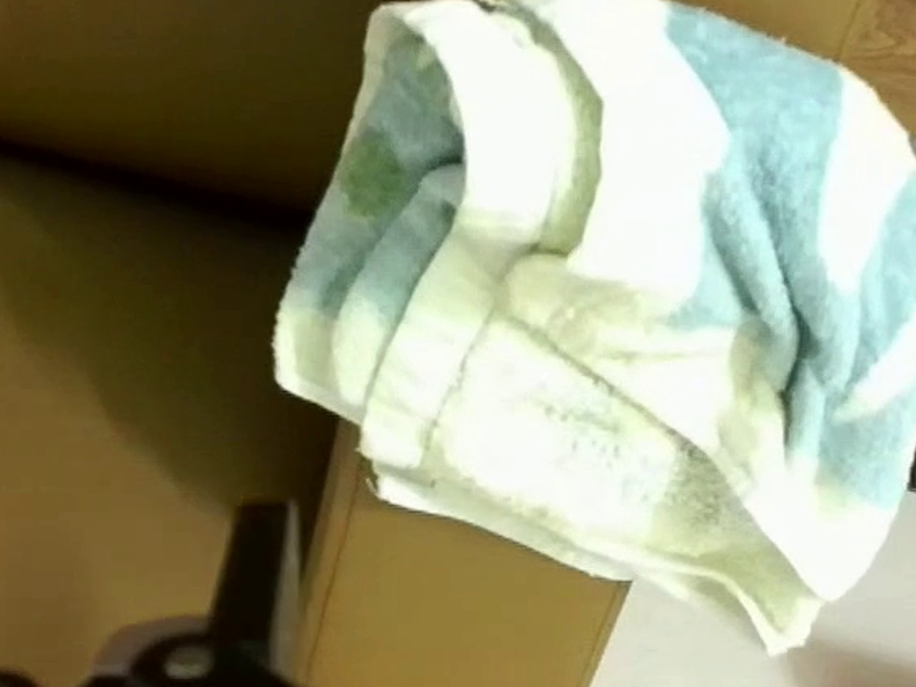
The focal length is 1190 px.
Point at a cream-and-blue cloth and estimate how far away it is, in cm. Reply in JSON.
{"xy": [617, 300], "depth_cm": 28.4}
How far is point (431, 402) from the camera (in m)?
0.324
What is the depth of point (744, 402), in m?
0.311
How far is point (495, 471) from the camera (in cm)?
33.2
